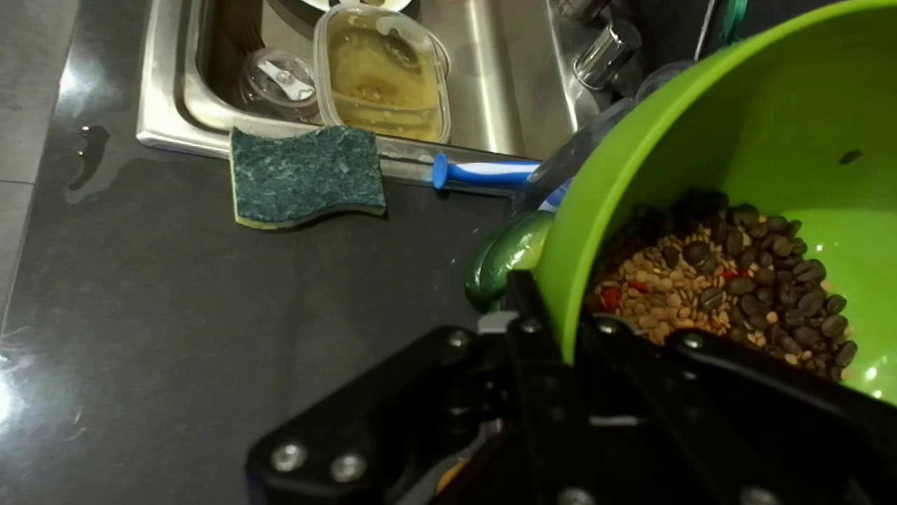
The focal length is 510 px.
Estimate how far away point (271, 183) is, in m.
0.362
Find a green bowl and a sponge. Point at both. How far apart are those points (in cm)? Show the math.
Green bowl: pixel (767, 127), depth ≈ 20.5 cm
Sponge: pixel (306, 176), depth ≈ 37.4 cm
Gap across the image ≈ 23.1 cm
Depth gap = 37.4 − 20.5 = 16.9 cm
Straight-line distance = √(gap across the image² + depth gap²) = √(23.1² + 16.9²) = 28.6 cm
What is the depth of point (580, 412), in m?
0.090
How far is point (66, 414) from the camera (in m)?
0.284
